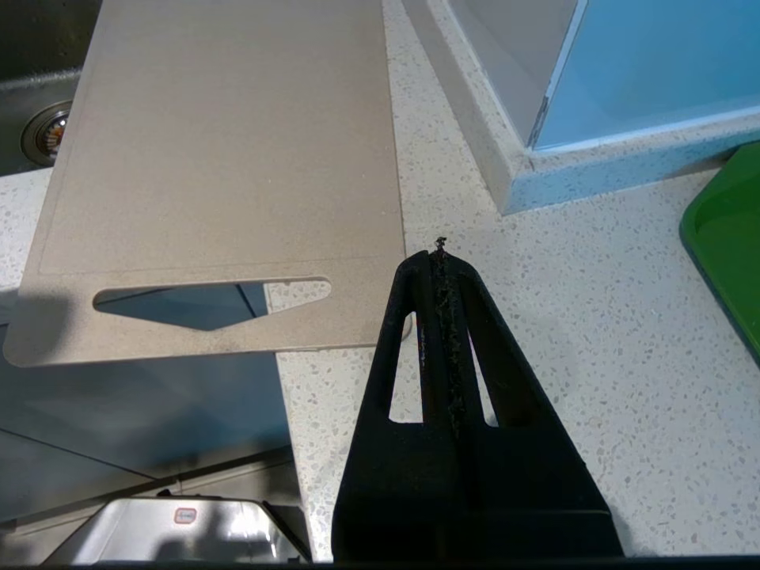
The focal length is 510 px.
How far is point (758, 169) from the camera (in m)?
0.35
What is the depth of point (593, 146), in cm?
33.5
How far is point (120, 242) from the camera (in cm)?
34.2
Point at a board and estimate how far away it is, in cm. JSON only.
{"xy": [226, 158], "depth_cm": 37.5}
